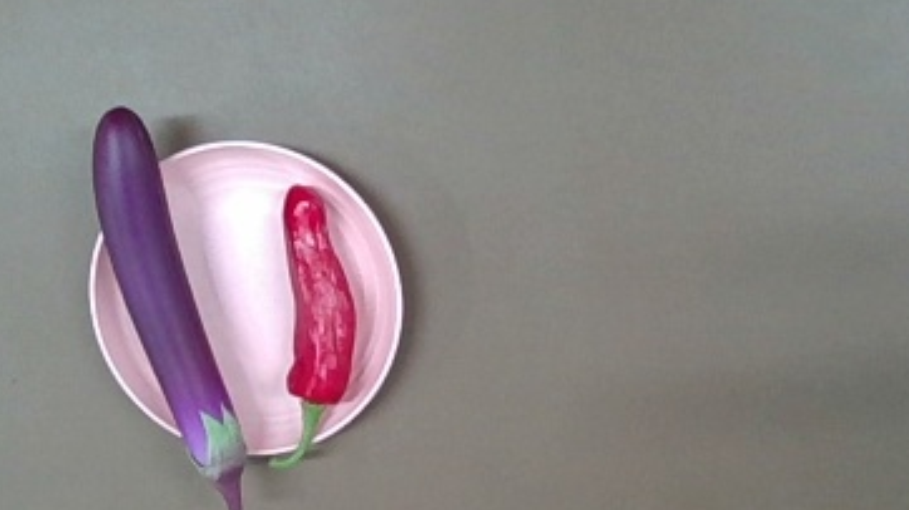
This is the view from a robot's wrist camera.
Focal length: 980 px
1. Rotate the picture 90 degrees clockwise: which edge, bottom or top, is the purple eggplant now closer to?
top
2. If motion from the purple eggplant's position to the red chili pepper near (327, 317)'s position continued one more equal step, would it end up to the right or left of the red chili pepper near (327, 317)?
right
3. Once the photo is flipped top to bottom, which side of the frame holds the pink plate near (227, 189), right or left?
left
